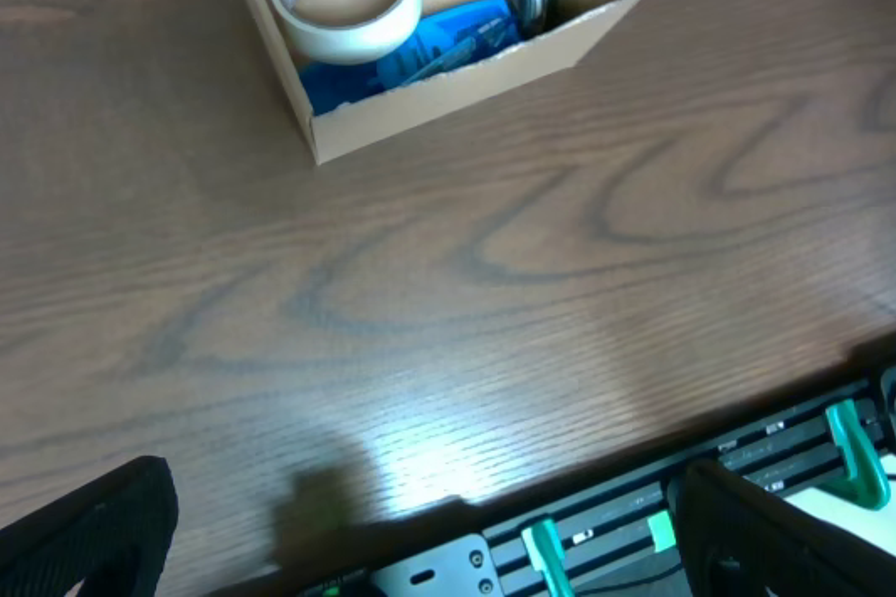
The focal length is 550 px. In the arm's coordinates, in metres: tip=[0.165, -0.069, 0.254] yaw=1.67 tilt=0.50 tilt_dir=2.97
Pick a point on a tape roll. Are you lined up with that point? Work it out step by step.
Tape roll: at (352, 44)
Where the gripper would land: (360, 359)
Gap right in the image ~ -0.010 m
Gap up in the image ~ 0.186 m
Image right, in the arm's axes = (cos(yaw), sin(yaw)) = (cos(1.67), sin(1.67)) = (-0.099, 0.995)
Image up, in the arm's axes = (-sin(yaw), cos(yaw)) = (-0.995, -0.099)
Move = gap right * image right + gap up * image up = -0.010 * (-0.099, 0.995) + 0.186 * (-0.995, -0.099) = (-0.184, -0.028) m
Target = tip + move = (0.165, -0.069) + (-0.184, -0.028) = (-0.019, -0.097) m
Length of the move = sqrt((-0.184)**2 + (-0.028)**2) = 0.186 m
Lined up (within 0.02 m)? 0.186 >= 0.02, so no
